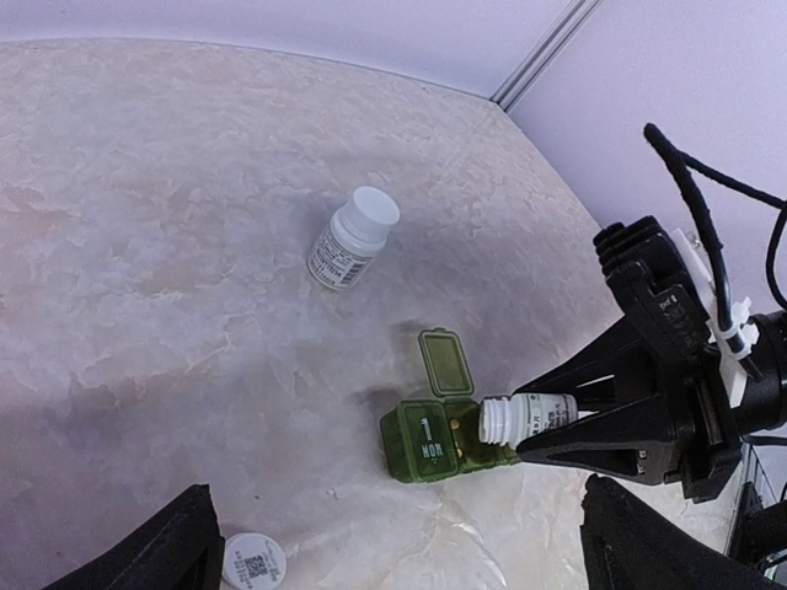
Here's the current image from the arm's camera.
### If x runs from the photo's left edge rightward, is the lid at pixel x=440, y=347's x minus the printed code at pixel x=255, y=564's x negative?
no

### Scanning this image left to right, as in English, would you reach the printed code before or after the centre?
before

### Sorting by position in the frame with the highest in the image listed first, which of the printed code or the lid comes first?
the lid

